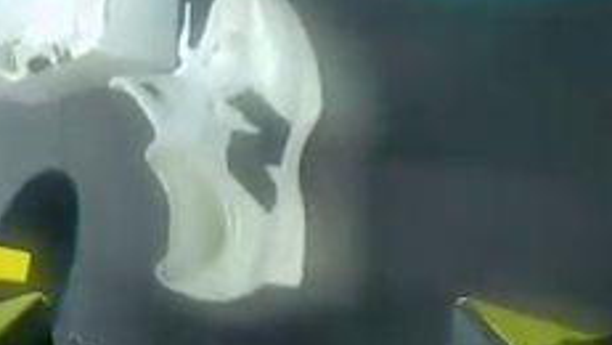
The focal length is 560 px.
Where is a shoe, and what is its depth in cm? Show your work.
Pixel: (237, 112)
Endpoints: (204, 27), (264, 285)
Size in pixels = √((264 - 204)² + (285 - 27)²) = 265 px
Real size ≈ 23.3 cm
Distance = focal length · real size / size in pixels = 560 · 23.3 / 265 = 49.2 cm
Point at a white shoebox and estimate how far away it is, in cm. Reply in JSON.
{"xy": [83, 11], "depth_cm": 66.9}
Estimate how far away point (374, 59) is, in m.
0.456
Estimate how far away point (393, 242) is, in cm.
42.3
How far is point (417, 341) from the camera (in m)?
0.394
